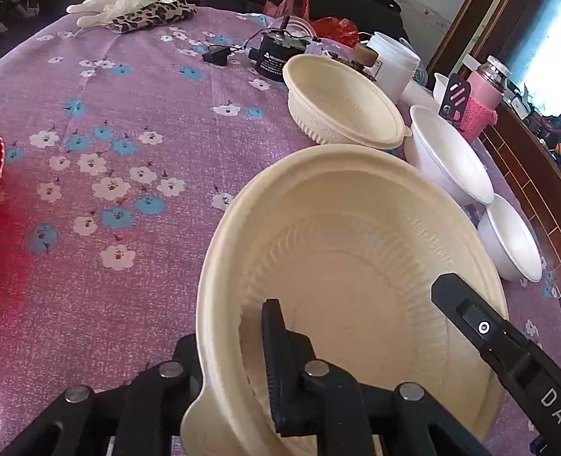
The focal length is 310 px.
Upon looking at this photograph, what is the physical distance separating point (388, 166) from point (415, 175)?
0.015 m

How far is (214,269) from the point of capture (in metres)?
0.086

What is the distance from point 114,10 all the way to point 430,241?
526 mm

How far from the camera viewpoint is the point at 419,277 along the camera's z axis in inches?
6.18

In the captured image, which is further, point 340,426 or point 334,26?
point 334,26

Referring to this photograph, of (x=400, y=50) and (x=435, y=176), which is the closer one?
(x=435, y=176)

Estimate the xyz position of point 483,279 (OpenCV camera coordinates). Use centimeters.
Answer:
(10.6, 2.6, 13.3)

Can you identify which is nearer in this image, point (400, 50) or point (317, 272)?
point (317, 272)

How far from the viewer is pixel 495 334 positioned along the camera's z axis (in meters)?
0.106

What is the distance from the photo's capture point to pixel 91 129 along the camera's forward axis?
22.0 cm

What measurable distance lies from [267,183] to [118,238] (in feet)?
0.400

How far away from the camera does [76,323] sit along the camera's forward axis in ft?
0.447

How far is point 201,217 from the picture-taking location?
211mm

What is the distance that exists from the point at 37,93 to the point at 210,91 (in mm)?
192

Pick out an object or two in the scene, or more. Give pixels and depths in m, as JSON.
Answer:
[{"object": "table", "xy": [124, 272], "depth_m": 0.166}]

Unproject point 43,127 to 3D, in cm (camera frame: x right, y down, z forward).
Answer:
(-20.3, -9.0, 20.0)

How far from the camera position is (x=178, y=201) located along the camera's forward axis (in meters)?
0.212

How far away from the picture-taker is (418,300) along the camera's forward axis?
0.155 m
